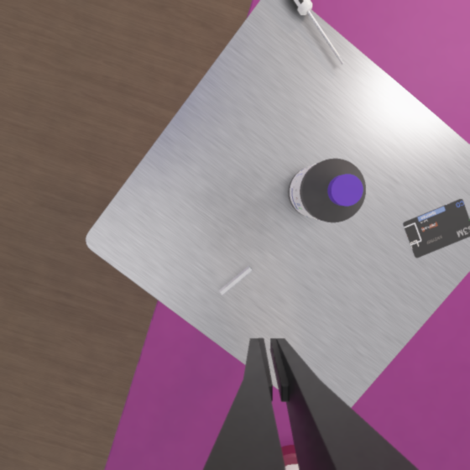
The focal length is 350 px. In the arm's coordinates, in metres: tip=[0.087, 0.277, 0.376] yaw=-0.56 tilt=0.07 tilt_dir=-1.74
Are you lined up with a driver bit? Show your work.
Driver bit: pixel (236, 280)
Spot straight below the gripper: (243, 239)
Error right in the image ≈ -0.009 m
Error up in the image ≈ -0.055 m
Image right, in the arm's axes = (cos(yaw), sin(yaw)) = (cos(-0.56), sin(-0.56)) = (0.847, -0.531)
Image up, in the arm's axes = (-sin(yaw), cos(yaw)) = (0.531, 0.847)
Move = error right * image right + error up * image up = -0.009 * (0.847, -0.531) + (-0.055) * (0.531, 0.847) = (-0.037, -0.042) m
Target = tip + move = (0.087, 0.277) + (-0.037, -0.042) = (0.050, 0.235) m
Length of the move = sqrt((-0.037)^2 + (-0.042)^2) = 0.056 m
Lined up (within 0.02 m)? 0.056 >= 0.02, so no
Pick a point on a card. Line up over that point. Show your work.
Card: pixel (438, 228)
Spot straight below the gripper: (243, 239)
Error right in the image ≈ 0.266 m
Error up in the image ≈ 0.014 m
Image right, in the arm's axes = (cos(yaw), sin(yaw)) = (cos(-0.56), sin(-0.56)) = (0.847, -0.531)
Image up, in the arm's axes = (-sin(yaw), cos(yaw)) = (0.531, 0.847)
Move = error right * image right + error up * image up = 0.266 * (0.847, -0.531) + 0.014 * (0.531, 0.847) = (0.233, -0.129) m
Target = tip + move = (0.087, 0.277) + (0.233, -0.129) = (0.320, 0.148) m
Length of the move = sqrt(0.233^2 + (-0.129)^2) = 0.266 m
Already lined up (within 0.02 m)? 0.266 >= 0.02, so no
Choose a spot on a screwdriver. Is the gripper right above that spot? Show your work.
Screwdriver: pixel (305, 10)
Spot straight below the gripper: (243, 239)
Error right in the image ≈ 0.076 m
Error up in the image ≈ 0.286 m
Image right, in the arm's axes = (cos(yaw), sin(yaw)) = (cos(-0.56), sin(-0.56)) = (0.847, -0.531)
Image up, in the arm's axes = (-sin(yaw), cos(yaw)) = (0.531, 0.847)
Move = error right * image right + error up * image up = 0.076 * (0.847, -0.531) + 0.286 * (0.531, 0.847) = (0.216, 0.202) m
Target = tip + move = (0.087, 0.277) + (0.216, 0.202) = (0.303, 0.479) m
Length of the move = sqrt(0.216^2 + 0.202^2) = 0.296 m
Lined up (within 0.02 m)? 0.296 >= 0.02, so no
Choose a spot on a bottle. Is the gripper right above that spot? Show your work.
Bottle: pixel (328, 190)
Spot straight below the gripper: (243, 239)
Error right in the image ≈ 0.080 m
Error up in the image ≈ 0.063 m
Image right, in the arm's axes = (cos(yaw), sin(yaw)) = (cos(-0.56), sin(-0.56)) = (0.847, -0.531)
Image up, in the arm's axes = (-sin(yaw), cos(yaw)) = (0.531, 0.847)
Move = error right * image right + error up * image up = 0.080 * (0.847, -0.531) + 0.063 * (0.531, 0.847) = (0.101, 0.011) m
Target = tip + move = (0.087, 0.277) + (0.101, 0.011) = (0.188, 0.288) m
Length of the move = sqrt(0.101^2 + 0.011^2) = 0.102 m
Lined up (within 0.02 m)? 0.102 >= 0.02, so no
